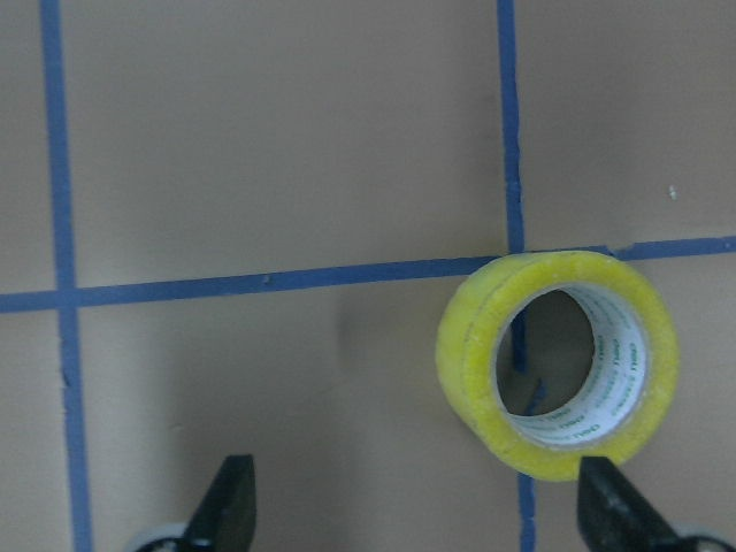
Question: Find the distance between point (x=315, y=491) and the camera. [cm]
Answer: approx. 28.6 cm

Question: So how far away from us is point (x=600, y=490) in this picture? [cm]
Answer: approx. 12.5 cm

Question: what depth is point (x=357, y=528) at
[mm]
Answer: approx. 292 mm

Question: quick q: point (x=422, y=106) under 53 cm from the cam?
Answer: yes

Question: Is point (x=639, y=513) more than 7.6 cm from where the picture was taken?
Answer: yes

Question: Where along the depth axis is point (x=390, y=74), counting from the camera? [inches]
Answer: approx. 10.7 in

